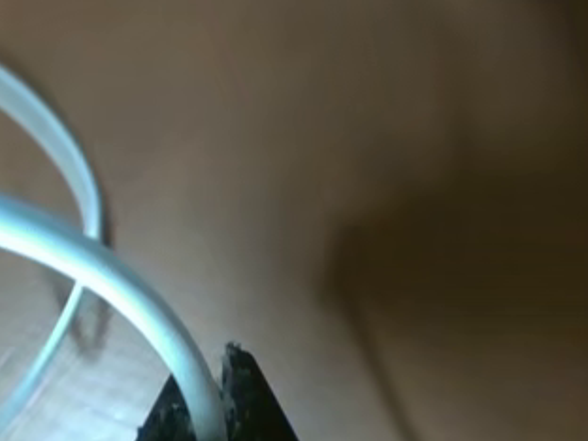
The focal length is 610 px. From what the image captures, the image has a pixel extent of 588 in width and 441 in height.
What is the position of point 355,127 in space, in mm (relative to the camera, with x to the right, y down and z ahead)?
(14, -22, 150)

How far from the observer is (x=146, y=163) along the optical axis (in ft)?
0.493

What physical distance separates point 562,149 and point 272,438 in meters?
0.108

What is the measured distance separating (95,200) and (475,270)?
9.3 centimetres

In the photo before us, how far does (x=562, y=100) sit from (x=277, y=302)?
8.0 cm

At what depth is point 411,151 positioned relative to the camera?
0.149 m

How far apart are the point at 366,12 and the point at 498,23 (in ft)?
0.099

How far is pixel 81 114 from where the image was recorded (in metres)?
0.151

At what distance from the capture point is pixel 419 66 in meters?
0.150

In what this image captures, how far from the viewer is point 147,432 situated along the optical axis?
0.228 feet

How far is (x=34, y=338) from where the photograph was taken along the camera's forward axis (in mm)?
150

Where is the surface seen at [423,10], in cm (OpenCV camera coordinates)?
(3.0, -5.0, 15.0)

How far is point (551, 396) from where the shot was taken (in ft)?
0.482

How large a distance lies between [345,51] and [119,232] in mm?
71

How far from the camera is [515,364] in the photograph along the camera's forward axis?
0.484 ft

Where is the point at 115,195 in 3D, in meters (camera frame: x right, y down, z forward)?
(-0.045, -0.006, 0.150)

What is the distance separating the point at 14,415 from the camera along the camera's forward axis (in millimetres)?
149
